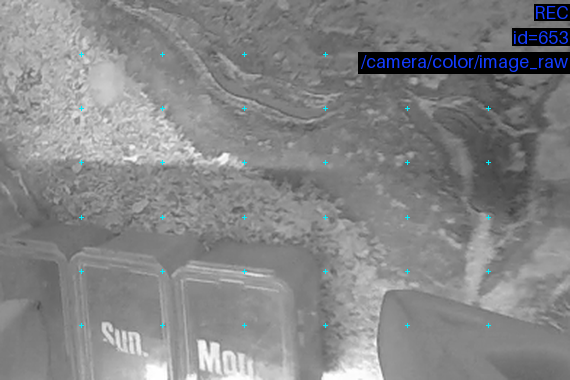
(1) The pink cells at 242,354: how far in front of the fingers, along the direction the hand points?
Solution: Approximately 1.5 cm.
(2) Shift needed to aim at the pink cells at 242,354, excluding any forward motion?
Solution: Move the gripper 0.6 cm to the right and 2.5 cm down.
